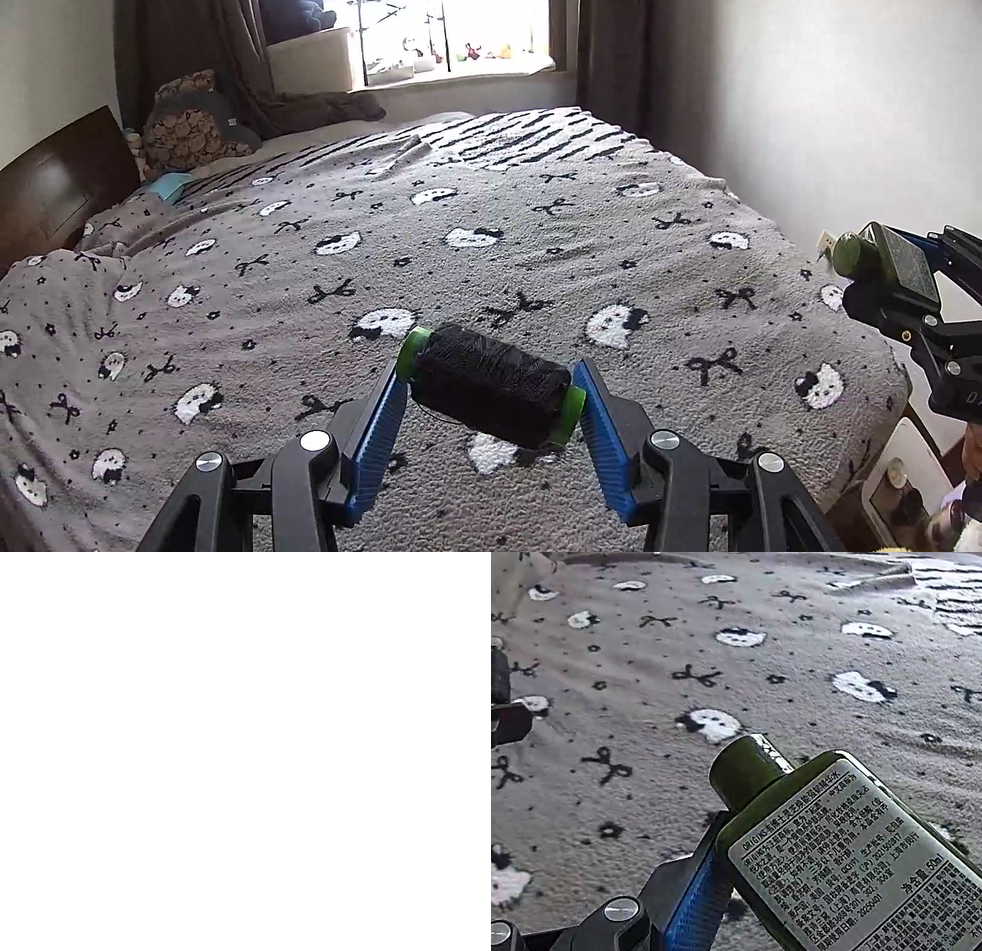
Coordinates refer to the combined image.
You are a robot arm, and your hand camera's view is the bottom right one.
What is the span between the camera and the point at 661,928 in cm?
8.1

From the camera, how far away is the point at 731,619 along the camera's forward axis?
0.878 meters

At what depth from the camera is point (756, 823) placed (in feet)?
0.327

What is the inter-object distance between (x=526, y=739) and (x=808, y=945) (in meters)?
0.646

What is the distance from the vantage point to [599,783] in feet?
1.833

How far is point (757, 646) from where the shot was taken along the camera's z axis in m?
0.790

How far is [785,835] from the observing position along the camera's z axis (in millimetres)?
97

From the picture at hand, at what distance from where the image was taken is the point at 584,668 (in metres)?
0.778

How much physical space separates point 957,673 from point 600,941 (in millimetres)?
734

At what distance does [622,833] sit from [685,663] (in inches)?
14.23

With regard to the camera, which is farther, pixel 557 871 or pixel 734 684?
pixel 734 684

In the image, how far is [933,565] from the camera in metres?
1.166

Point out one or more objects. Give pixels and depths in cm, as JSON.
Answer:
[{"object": "dark green bottle", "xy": [865, 896], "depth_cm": 8.6}]

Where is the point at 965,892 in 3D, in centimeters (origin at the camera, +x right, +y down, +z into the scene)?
(4.2, 2.8, 7.8)

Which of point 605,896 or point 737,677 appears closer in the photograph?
point 605,896

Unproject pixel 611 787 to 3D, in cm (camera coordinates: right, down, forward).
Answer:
(-15.4, 4.5, 55.1)

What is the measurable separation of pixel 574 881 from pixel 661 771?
0.182 metres

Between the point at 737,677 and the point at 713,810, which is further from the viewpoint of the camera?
the point at 737,677
